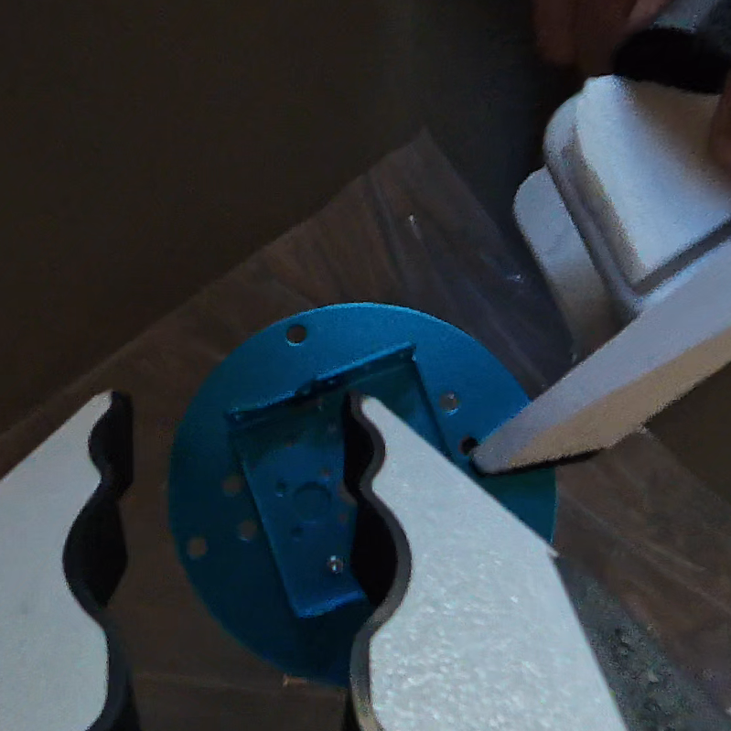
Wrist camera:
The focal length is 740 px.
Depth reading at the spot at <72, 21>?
0.230 m
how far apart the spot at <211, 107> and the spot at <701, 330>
0.152 m
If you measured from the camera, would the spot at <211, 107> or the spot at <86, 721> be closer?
the spot at <86, 721>
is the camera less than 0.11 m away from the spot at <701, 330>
no
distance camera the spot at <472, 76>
0.237 m
